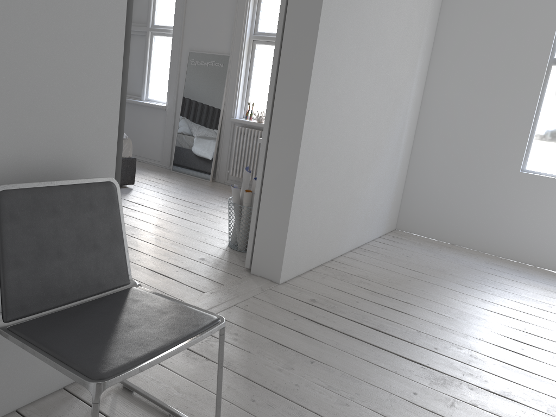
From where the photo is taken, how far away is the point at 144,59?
21.8 feet

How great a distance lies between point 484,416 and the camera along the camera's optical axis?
6.38 feet

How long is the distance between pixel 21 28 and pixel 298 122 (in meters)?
1.71

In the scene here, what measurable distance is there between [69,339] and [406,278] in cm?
269

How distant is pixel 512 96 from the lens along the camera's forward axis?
4250 mm

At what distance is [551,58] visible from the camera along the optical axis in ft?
13.5

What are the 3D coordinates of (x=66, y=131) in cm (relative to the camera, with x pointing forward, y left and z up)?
(152, 67, 24)

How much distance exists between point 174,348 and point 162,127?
18.3ft

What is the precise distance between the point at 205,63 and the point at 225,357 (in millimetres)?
4604

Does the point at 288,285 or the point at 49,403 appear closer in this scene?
the point at 49,403

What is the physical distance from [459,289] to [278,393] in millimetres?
1993

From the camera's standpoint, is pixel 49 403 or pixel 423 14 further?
pixel 423 14

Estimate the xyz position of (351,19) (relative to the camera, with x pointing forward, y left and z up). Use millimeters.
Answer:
(2998, -458, 1168)

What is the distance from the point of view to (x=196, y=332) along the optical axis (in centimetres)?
134

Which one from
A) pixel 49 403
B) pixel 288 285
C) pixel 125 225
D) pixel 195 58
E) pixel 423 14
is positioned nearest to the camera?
pixel 49 403

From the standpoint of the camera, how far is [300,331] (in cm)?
244

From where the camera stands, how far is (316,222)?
326 centimetres

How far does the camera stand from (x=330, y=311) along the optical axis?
2.72 m

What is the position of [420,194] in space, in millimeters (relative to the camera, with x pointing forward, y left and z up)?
(4771, -1412, 121)

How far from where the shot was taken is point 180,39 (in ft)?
20.1

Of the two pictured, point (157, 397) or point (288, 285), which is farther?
point (288, 285)

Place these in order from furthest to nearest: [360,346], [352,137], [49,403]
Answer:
[352,137]
[360,346]
[49,403]

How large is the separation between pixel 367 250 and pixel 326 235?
2.39ft
